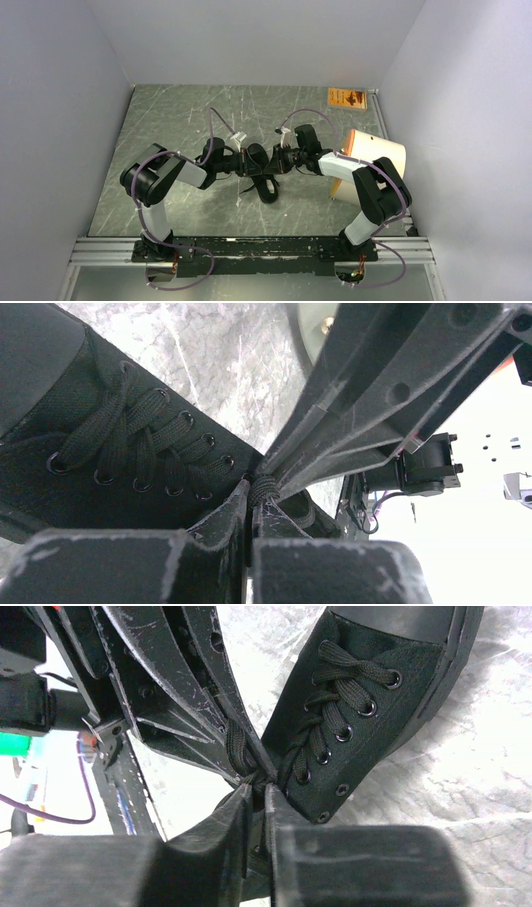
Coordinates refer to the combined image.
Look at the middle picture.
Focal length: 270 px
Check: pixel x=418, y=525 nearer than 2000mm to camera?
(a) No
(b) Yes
(b)
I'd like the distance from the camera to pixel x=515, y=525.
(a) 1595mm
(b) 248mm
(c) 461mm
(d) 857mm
(d)
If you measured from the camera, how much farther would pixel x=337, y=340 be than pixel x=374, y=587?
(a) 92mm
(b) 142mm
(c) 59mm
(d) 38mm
(a)
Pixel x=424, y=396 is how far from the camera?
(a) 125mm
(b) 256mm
(a)
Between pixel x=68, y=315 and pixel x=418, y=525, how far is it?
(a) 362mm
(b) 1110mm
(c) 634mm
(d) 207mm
(b)
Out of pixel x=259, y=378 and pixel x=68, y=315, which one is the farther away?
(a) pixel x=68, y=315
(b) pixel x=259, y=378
(b)
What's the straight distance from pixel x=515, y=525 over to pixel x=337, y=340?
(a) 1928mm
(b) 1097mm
(b)
